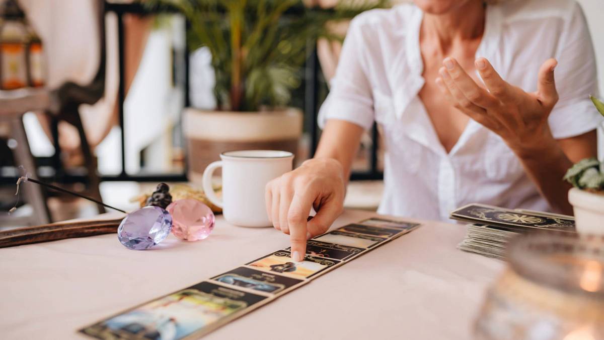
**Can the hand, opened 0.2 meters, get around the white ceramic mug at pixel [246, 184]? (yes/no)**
Yes

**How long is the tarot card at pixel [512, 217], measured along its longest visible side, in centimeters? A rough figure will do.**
It's 13 centimeters long.

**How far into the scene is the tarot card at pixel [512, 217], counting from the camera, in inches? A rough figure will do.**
30 inches.

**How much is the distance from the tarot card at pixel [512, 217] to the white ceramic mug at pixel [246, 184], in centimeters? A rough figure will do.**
The distance is about 29 centimeters.

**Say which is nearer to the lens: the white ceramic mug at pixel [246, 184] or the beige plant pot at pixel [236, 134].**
Pretty sure it's the white ceramic mug.

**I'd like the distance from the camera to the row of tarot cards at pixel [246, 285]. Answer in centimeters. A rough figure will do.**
Depth: 62 centimeters.

